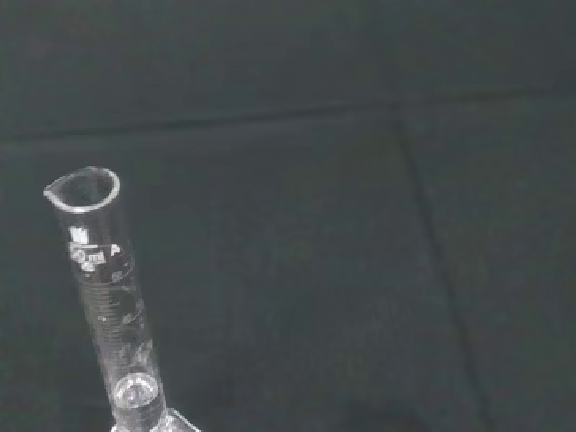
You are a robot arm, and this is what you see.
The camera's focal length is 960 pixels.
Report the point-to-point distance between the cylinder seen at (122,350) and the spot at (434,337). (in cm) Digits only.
21.2
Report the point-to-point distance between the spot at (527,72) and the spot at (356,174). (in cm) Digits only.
19.0
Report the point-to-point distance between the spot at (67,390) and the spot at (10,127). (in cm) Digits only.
26.8
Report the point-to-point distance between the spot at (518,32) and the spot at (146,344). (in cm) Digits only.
50.0
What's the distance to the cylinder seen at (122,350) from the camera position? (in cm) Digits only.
45.0
